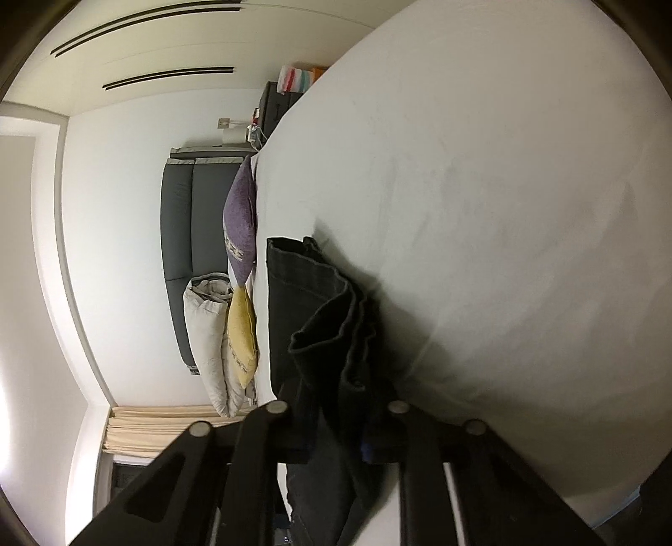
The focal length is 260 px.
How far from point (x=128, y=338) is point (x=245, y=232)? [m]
2.626 m
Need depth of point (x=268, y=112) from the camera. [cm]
159.7 cm
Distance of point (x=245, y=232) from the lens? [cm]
89.9 cm
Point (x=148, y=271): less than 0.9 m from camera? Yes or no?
No
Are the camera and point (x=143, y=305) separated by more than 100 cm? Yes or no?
Yes
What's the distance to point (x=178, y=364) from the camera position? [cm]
264.1 cm
